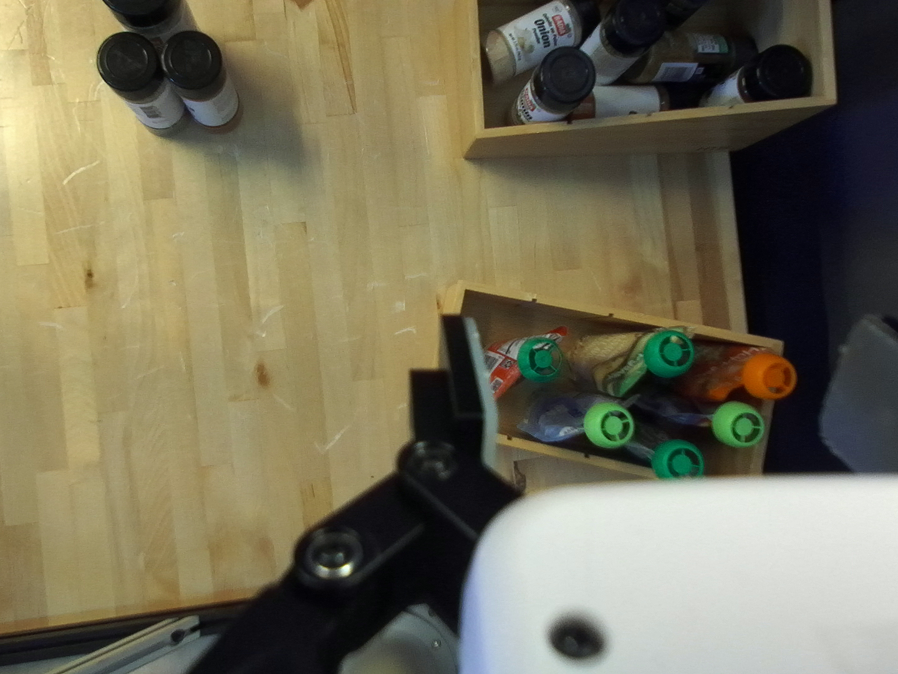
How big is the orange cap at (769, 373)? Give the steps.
Physical size ~ 3.2 cm
Endpoints: (764, 398), (773, 354)
Apparent size = sqrt((773 - 764)**2 + (398 - 354)**2) = 45 px
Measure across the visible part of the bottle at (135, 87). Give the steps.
Physical size ~ 3.6 cm
Endpoints: (119, 96), (163, 74)
Apparent size = sqrt((163 - 119)**2 + (96 - 74)**2) = 49 px
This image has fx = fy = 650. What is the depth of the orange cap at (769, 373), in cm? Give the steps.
Depth = focal length * physical size / apparent size = 650 * 3.2 / 45 = 46.2 cm
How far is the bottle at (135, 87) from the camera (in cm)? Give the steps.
Depth = focal length * physical size / apparent size = 650 * 3.6 / 49 = 47.8 cm
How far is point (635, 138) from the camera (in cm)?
57.6
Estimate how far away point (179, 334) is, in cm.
58.4
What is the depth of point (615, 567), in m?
0.08
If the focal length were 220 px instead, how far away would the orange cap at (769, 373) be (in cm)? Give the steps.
Depth = focal length * physical size / apparent size = 220 * 3.2 / 45 = 15.6 cm
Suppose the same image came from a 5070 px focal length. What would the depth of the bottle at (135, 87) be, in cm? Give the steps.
Depth = focal length * physical size / apparent size = 5070 * 3.6 / 49 = 372.5 cm
